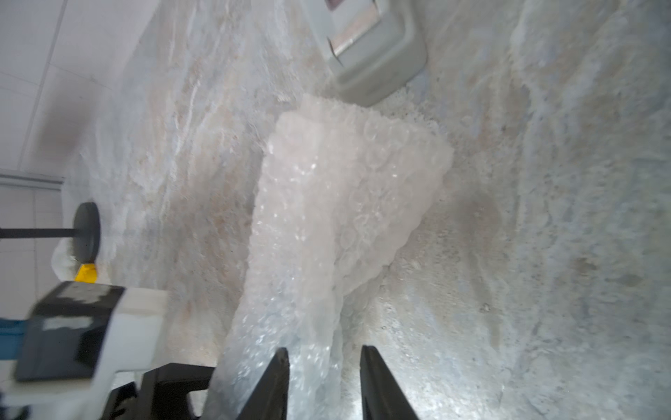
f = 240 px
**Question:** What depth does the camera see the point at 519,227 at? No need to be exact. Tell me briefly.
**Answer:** Close to 11 cm.

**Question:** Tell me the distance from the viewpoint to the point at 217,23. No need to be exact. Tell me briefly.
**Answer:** 25 cm from the camera.

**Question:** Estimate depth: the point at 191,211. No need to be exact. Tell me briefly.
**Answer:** Close to 27 cm.

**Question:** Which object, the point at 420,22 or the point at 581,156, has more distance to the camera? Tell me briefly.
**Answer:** the point at 420,22

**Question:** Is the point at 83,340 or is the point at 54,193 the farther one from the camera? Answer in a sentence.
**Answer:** I'd go with the point at 54,193.

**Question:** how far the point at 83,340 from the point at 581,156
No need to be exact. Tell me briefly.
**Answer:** Approximately 24 cm.

